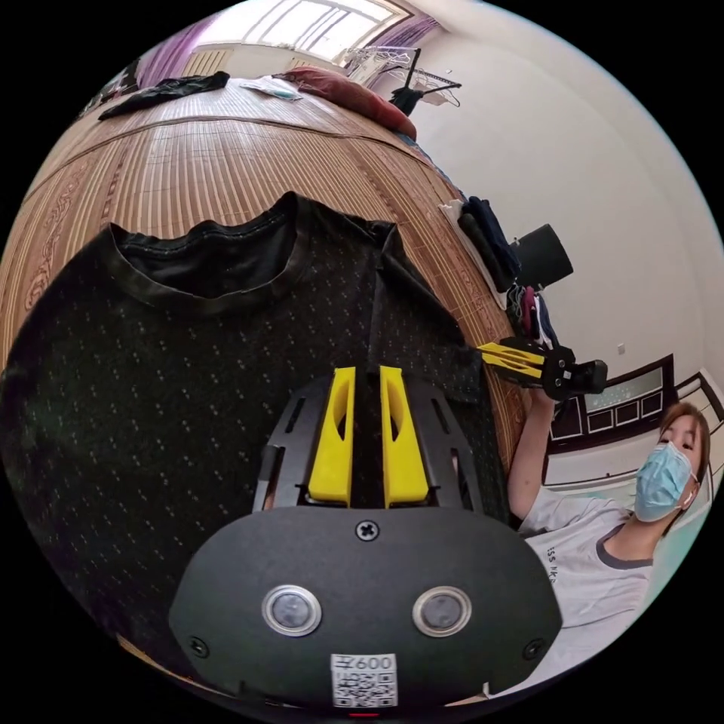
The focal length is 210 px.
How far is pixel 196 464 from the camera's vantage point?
0.336ft

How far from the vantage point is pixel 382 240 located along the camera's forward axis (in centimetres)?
29.0

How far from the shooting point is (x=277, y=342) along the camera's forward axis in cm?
16.4

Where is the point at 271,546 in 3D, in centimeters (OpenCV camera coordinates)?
(-2.5, 4.6, 4.0)

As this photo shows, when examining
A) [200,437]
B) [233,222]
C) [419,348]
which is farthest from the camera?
[419,348]

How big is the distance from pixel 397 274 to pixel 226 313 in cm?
21.9

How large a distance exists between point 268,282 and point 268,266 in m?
0.030

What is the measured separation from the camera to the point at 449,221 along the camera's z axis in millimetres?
506

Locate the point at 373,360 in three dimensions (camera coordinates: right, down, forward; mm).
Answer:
(9, -8, 226)

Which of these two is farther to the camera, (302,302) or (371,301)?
(371,301)

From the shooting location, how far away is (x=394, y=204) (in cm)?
38.8

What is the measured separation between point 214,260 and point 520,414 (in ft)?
2.242

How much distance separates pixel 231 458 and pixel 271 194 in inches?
12.71

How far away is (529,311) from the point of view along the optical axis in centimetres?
61.4

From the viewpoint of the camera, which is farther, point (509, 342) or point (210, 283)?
point (509, 342)

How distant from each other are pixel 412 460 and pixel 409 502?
16 mm

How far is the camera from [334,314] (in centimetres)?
21.1

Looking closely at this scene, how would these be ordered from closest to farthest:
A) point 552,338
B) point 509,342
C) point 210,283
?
point 210,283 < point 509,342 < point 552,338

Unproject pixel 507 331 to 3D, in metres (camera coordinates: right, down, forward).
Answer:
(0.418, -0.108, 0.535)

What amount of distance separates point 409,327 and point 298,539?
0.271 meters

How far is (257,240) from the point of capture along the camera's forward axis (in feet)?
0.606

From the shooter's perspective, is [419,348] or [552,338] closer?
[419,348]

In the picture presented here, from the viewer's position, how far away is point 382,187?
15.02 inches
